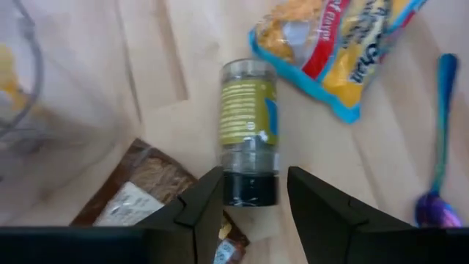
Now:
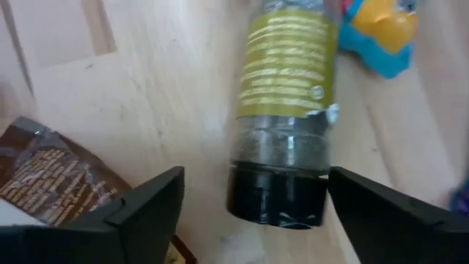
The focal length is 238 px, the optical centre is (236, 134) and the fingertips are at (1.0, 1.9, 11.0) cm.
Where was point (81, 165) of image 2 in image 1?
[172, 168]
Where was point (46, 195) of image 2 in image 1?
[155, 182]
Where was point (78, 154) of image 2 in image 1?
[169, 161]
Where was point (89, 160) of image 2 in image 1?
[175, 165]
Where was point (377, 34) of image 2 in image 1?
[337, 94]
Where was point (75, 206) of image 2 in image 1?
[172, 189]
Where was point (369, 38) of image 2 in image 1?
[333, 96]
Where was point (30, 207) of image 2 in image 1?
[147, 188]
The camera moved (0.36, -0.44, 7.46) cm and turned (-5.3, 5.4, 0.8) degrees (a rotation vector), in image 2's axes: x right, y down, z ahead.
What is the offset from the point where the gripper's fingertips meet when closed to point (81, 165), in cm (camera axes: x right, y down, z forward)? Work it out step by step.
Same point in image 1: (172, 168)
Lens distortion: small
Without the rotation = (172, 168) rotated by (5.3, -5.4, -0.8) degrees = (148, 148)
Disparity in x = 148 - 81 = 67 px
Pixels from centre = 148 - 236 = -88 px
Depth = (focal length * move right - pixels from centre * move ahead) / disparity = (238 * 0.36 - (-88) * 7.46) / 67 = (85.68 - (-656.48)) / 67 = 742.16 / 67 = 11.1 cm
Right of the camera = (x - centre x) * depth / focal length = (81 - 236) * 11.1 / 238 = -7.2 cm
Down from the camera = (y - centre y) * depth / focal length = (165 - 134) * 11.1 / 238 = 1.4 cm
From the fingertips = (right, down, depth) - fingertips = (-7.2, 1.4, 11.1) - (1.0, 1.9, 11.0) = (-8.2, -0.5, 0.1) cm
Between the fingers? no
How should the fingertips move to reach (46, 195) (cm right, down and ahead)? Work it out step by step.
Same point in image 1: (155, 182)
Lens distortion: small
Without the rotation = (155, 182) rotated by (5.3, -5.4, -0.8) degrees = (131, 162)
Disparity in x = 131 - 46 = 85 px
Pixels from centre = 131 - 236 = -105 px
Depth = (focal length * move right - pixels from centre * move ahead) / disparity = (238 * 0.36 - (-105) * 7.46) / 85 = (85.68 - (-783.3)) / 85 = 868.98 / 85 = 10.2 cm
Right of the camera ~ -8.3 cm
Down from the camera ~ 2.7 cm
From the fingertips = (right, down, depth) - fingertips = (-8.3, 2.7, 10.2) - (1.0, 1.9, 11.0) = (-9.3, 0.8, -0.8) cm
Between the fingers? no
